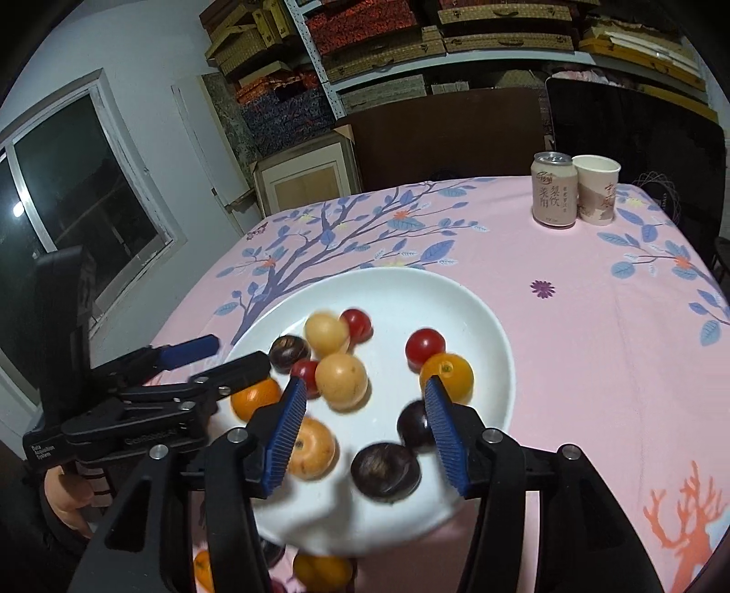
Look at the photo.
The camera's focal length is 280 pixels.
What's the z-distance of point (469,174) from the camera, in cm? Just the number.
103.2
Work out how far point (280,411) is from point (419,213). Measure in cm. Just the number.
39.0
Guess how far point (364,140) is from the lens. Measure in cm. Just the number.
110.1
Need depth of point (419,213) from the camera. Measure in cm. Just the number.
41.6
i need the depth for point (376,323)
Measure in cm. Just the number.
26.8
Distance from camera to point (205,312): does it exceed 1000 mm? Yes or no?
No.
